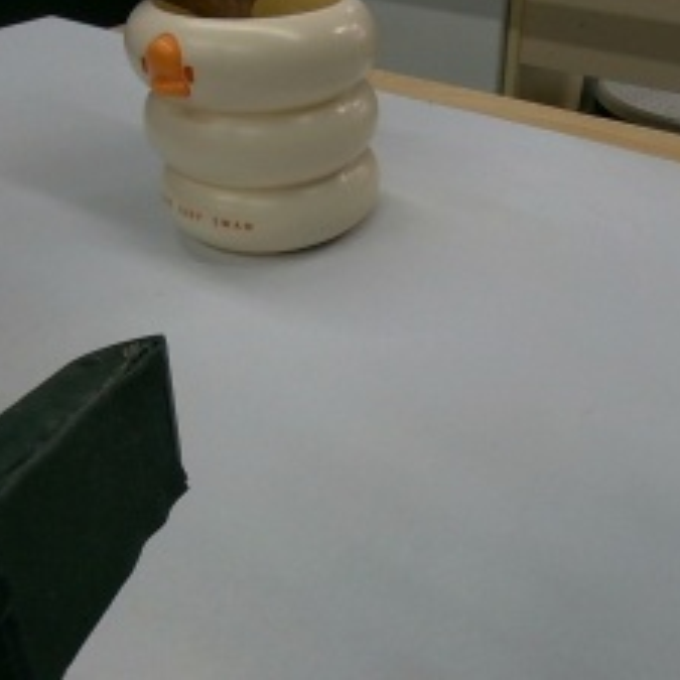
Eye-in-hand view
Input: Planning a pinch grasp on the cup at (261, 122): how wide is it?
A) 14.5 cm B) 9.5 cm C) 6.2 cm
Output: B) 9.5 cm
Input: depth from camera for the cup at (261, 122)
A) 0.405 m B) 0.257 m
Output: B) 0.257 m
